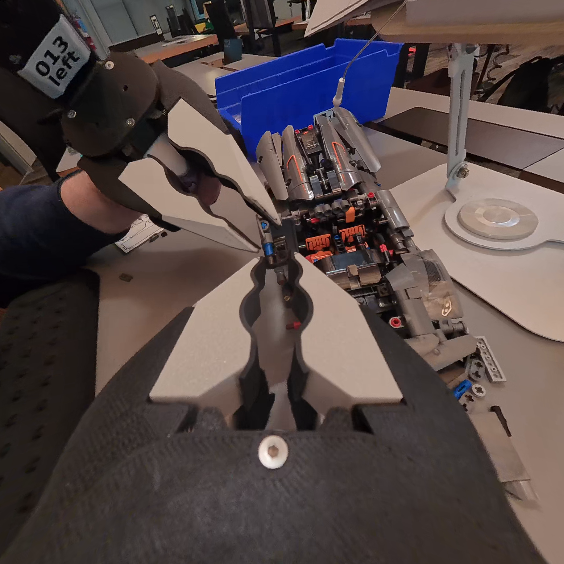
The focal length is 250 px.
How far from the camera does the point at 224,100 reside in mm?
524

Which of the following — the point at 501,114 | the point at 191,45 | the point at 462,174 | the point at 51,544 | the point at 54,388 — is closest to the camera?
the point at 51,544

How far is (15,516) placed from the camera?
149 millimetres

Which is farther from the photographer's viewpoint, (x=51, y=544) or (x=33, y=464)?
(x=33, y=464)

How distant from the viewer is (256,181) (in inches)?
6.15

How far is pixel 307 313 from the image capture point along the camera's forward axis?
3.75 inches

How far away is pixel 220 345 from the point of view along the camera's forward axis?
0.253 feet

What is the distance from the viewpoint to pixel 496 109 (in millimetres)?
416

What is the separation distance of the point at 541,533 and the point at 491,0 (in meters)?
0.286

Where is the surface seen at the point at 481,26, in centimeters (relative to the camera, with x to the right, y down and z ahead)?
(12.7, -16.2, 15.9)

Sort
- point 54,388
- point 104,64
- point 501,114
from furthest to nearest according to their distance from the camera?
point 501,114, point 54,388, point 104,64

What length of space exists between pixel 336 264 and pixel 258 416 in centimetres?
12.9

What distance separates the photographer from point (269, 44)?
12.585 ft

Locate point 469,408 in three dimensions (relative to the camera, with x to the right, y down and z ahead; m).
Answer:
(0.119, 0.080, 0.162)

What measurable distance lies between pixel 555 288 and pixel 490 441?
0.463 feet

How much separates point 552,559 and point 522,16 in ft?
0.917

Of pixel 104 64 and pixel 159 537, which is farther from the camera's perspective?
pixel 104 64

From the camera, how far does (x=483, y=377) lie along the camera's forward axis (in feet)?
0.571

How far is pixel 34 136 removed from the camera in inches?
34.01

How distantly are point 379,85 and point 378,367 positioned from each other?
0.530m

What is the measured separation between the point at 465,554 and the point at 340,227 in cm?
22.2

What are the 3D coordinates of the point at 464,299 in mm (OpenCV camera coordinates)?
(153, 14, 213)

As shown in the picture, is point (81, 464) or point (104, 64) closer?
point (81, 464)
